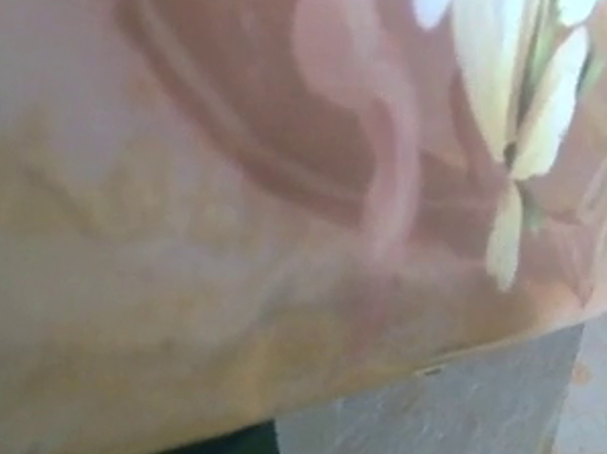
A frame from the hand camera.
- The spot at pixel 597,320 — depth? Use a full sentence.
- The z-distance from the camera to the spot at pixel 597,320 is 25.8 in.
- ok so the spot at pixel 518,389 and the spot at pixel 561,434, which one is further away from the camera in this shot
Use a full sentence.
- Of the spot at pixel 518,389 and the spot at pixel 561,434, the one sitting further away is the spot at pixel 561,434.
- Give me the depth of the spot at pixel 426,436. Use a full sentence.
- In this image, the depth of the spot at pixel 426,436 is roughly 13.5 in.
